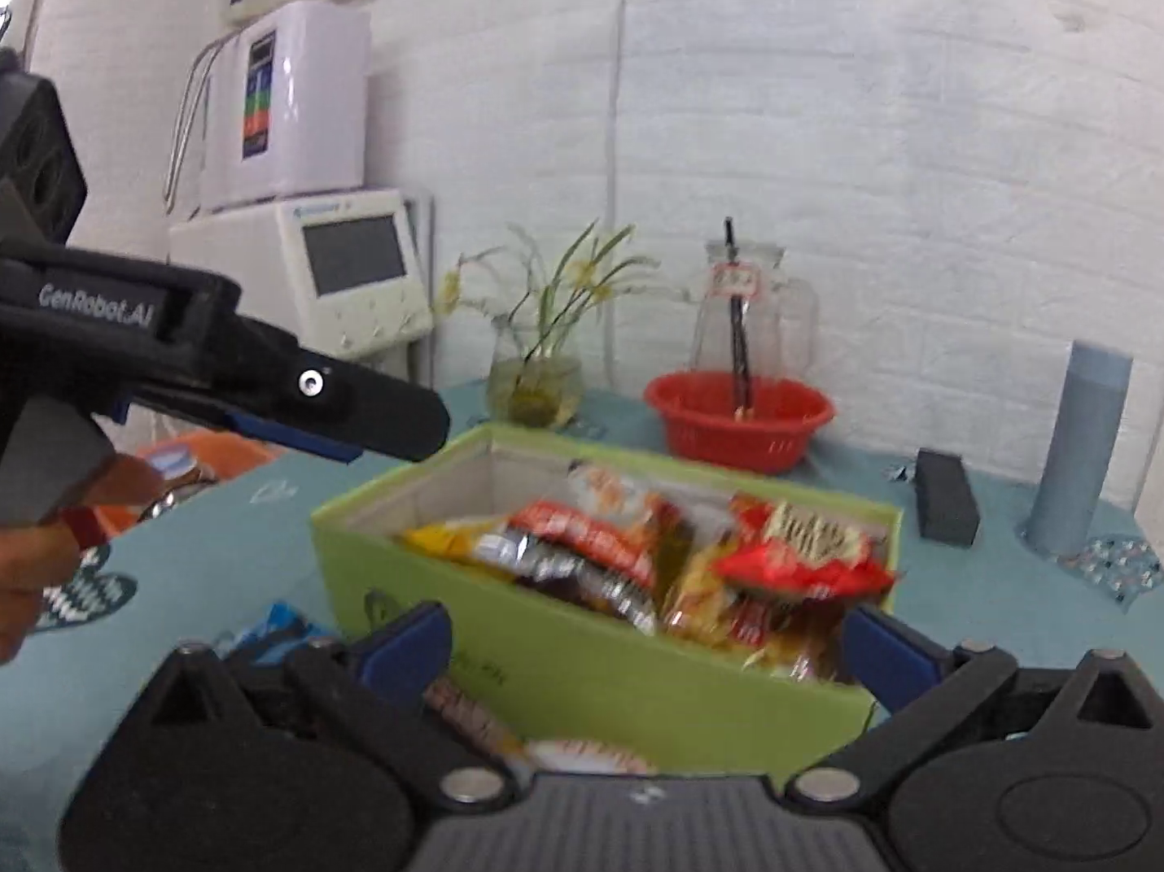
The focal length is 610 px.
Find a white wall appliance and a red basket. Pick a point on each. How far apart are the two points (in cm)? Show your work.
White wall appliance: pixel (287, 90), depth ~ 56.7 cm
Red basket: pixel (725, 439), depth ~ 53.4 cm
Gap across the image ~ 70.6 cm
Depth gap = 56.7 - 53.4 = 3.3 cm
Straight-line distance = sqrt(gap across the image**2 + depth gap**2) = sqrt(70.6**2 + 3.3**2) = 70.7 cm
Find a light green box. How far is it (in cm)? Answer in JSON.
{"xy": [558, 671], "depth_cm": 23.8}
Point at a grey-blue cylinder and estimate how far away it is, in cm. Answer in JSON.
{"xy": [1096, 381], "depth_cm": 39.0}
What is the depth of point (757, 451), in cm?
54.1
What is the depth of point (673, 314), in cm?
70.2
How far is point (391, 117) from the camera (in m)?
0.76
